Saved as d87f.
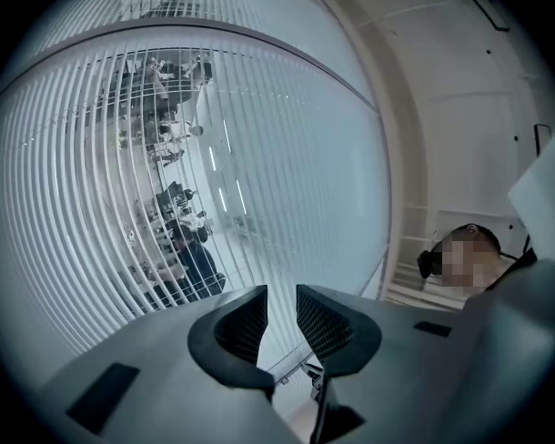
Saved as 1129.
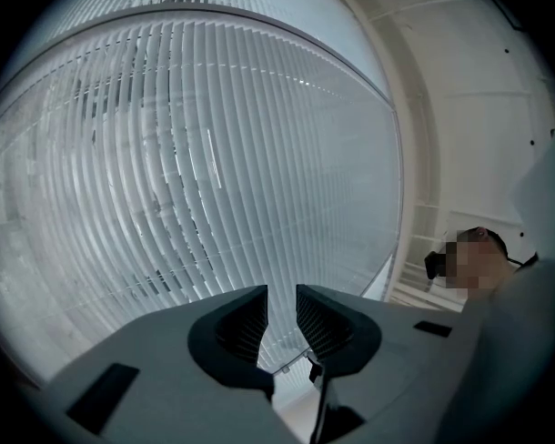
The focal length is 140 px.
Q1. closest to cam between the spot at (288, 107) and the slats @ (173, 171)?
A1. The slats @ (173, 171).

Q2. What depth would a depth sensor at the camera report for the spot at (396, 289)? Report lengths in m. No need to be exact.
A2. Roughly 1.38 meters.

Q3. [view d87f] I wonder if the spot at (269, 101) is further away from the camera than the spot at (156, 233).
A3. Yes.

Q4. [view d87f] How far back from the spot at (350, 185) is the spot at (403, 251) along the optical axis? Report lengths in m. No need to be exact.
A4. Roughly 1.18 meters.

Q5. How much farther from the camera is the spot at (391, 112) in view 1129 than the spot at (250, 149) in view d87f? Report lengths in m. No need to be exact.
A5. 0.39 meters.

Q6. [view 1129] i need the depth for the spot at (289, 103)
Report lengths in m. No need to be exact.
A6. Roughly 0.24 meters.

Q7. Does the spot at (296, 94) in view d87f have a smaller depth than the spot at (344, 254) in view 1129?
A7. Yes.

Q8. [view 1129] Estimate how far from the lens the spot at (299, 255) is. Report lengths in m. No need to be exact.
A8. Roughly 0.32 meters.

